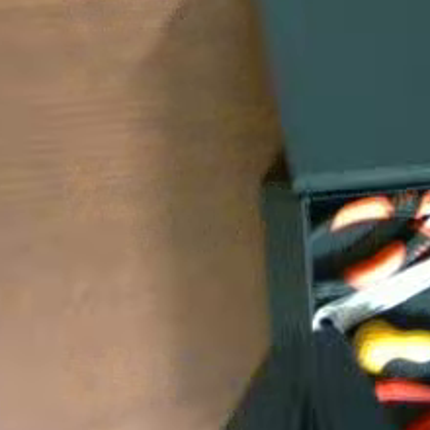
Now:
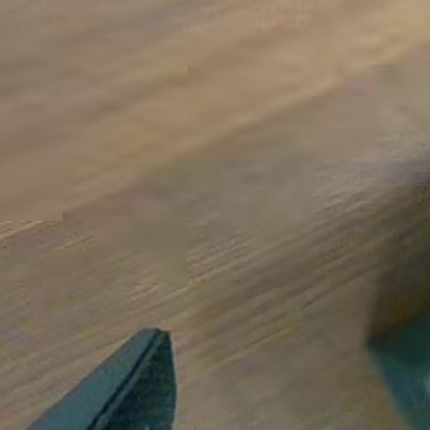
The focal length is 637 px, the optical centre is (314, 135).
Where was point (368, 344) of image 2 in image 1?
[236, 206]
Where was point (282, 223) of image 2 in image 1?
[195, 78]
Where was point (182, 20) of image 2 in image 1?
out of view
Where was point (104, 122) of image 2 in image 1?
out of view
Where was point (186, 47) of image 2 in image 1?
out of view
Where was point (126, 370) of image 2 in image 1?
on the gripper
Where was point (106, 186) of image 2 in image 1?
out of view
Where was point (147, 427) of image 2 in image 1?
on the gripper
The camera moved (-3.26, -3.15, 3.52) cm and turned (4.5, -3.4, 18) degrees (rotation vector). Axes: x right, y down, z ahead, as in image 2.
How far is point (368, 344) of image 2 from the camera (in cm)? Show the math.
Match in image 1: (236, 206)
Lens distortion: small
With the camera's turn undone = (236, 206) rotated by (-4.5, 3.4, -18) degrees = (307, 271)
Shift in y = 271 − 344 = -73 px
Pixels from centre = 271 − 135 = 136 px
Depth = (focal length × move down − pixels from centre × move ahead) / shift = (637 × (-3.15) − 136 × 3.52) / (-73) = (-2006.55 − 478.72) / (-73) = -2485.27 / (-73) = 34.0 cm
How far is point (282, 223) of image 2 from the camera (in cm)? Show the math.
Match in image 1: (195, 78)
Lens distortion: small
With the camera's turn undone = (195, 78) rotated by (-4.5, 3.4, -18) degrees = (229, 161)
Shift in y = 161 − 223 = -62 px
Pixels from centre = 161 − 135 = 26 px
Depth = (focal length × move down − pixels from centre × move ahead) / shift = (637 × (-3.15) − 26 × 3.52) / (-62) = (-2006.55 − 91.52) / (-62) = -2098.07 / (-62) = 33.8 cm
